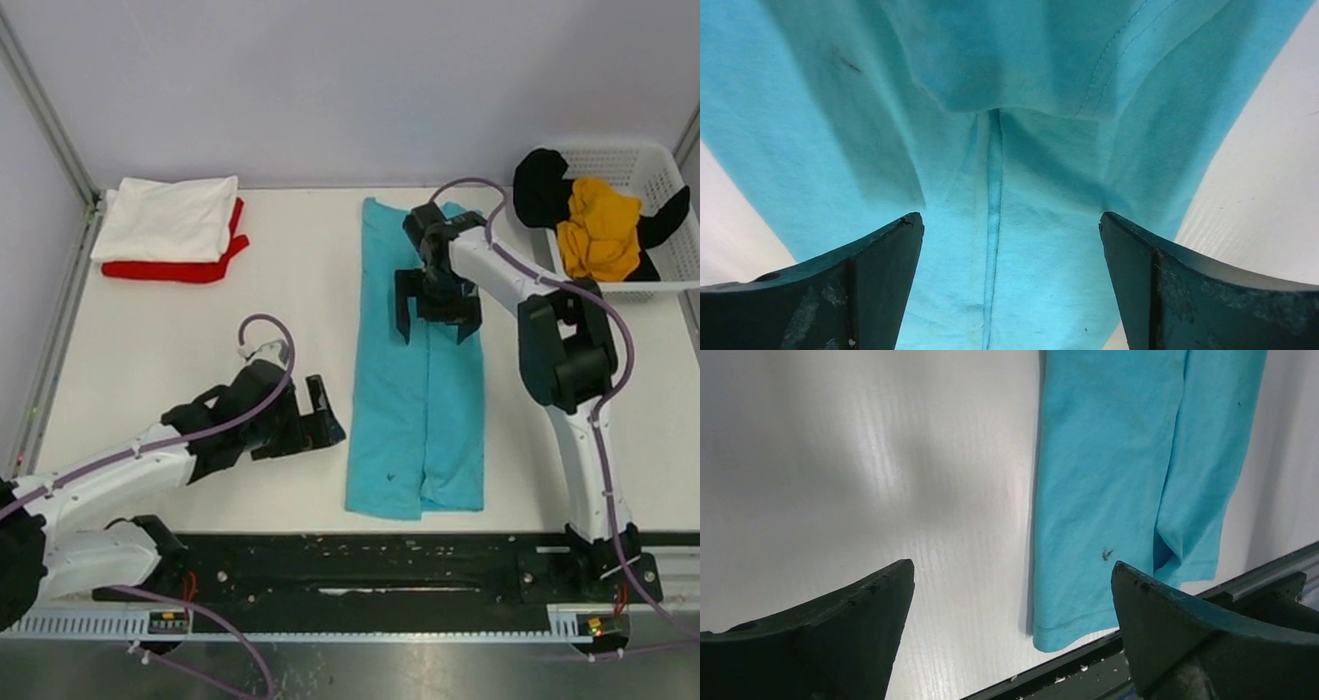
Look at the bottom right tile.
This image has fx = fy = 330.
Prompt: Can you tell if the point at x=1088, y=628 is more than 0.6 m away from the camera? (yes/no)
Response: No.

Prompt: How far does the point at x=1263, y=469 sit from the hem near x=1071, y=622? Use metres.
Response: 0.267 m.

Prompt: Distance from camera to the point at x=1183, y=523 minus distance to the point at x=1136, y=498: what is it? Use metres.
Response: 0.040 m.

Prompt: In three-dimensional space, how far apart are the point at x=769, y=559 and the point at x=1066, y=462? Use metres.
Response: 0.167 m.

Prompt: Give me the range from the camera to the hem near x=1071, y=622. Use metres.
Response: 0.256 m.

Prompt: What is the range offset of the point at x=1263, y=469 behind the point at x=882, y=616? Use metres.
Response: 0.223 m.

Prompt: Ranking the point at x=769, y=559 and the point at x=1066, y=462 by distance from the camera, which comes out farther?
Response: The point at x=1066, y=462.

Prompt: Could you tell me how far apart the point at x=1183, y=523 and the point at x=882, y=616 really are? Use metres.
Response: 0.268 m.

